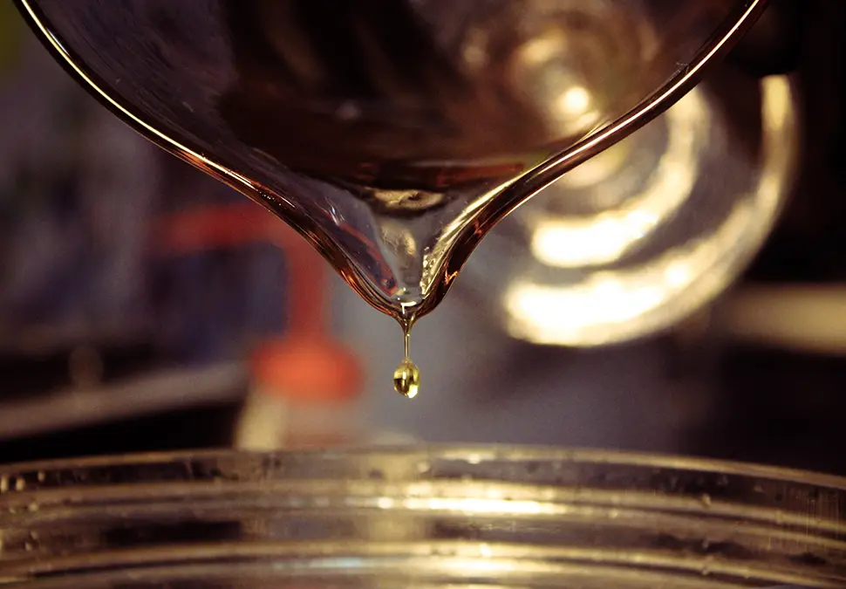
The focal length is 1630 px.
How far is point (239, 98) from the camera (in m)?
0.26
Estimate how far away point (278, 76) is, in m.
0.26
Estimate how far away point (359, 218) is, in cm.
25.3
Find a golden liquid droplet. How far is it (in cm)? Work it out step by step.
Position in the image: (406, 366)
Opposite edges: (404, 308), (407, 398)
Span in pixels = sqrt((407 - 404)^2 + (398 - 308)^2) = 90 px
True span ≈ 1.5 cm
Depth = focal length * true span / span in pixels = 1630 * 1.5 / 90 = 27.2 cm
